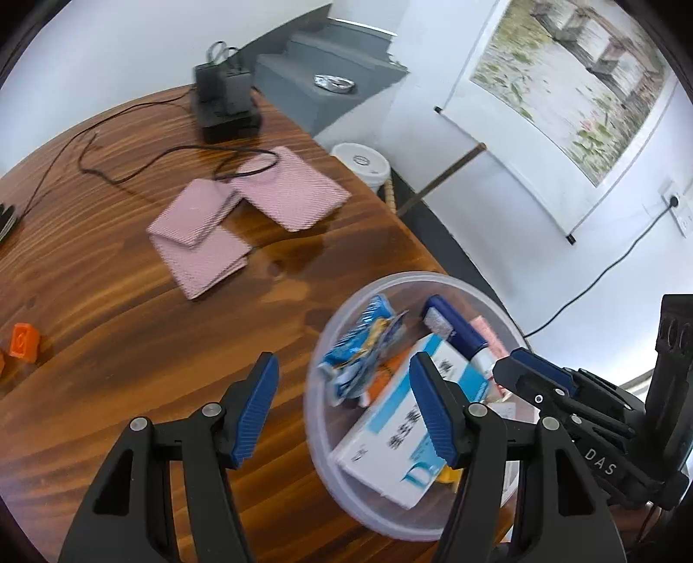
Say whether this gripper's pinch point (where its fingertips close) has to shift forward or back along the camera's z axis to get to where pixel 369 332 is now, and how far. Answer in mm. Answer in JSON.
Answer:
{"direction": "forward", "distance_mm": 41}

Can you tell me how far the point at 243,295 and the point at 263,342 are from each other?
4.5 cm

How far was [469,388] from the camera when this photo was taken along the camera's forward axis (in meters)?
0.164

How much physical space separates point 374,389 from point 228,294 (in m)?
0.138

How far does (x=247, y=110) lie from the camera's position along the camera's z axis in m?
0.306

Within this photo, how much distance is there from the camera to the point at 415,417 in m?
0.149

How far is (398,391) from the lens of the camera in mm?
155

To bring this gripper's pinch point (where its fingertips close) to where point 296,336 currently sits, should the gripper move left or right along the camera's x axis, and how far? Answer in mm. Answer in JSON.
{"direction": "left", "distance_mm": 35}

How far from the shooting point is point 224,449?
6.0 cm

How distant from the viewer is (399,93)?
1037 mm

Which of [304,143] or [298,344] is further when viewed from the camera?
[304,143]

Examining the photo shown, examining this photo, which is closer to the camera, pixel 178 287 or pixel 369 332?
pixel 369 332

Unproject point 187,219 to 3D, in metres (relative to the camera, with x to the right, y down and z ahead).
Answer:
(-0.154, -0.070, 0.227)

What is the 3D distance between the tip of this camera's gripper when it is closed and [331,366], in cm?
2.2

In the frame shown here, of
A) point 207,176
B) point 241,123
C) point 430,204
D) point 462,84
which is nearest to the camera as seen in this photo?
point 207,176

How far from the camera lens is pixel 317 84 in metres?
0.963

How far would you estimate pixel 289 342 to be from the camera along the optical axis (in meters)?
0.202

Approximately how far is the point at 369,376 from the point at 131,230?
26.9cm

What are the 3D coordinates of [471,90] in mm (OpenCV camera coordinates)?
(522, -802, 750)

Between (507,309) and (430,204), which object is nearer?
(507,309)

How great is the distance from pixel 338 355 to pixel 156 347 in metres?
0.143

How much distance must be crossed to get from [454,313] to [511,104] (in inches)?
38.86

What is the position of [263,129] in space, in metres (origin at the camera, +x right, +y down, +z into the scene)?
(-0.125, -0.255, 0.355)

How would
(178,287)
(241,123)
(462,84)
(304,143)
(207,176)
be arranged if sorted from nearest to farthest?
(178,287), (207,176), (241,123), (304,143), (462,84)

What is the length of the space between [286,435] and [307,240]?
0.178m

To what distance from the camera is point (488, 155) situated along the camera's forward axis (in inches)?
33.24

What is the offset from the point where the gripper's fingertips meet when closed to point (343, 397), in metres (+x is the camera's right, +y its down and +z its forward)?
(0.001, 0.032, 0.024)
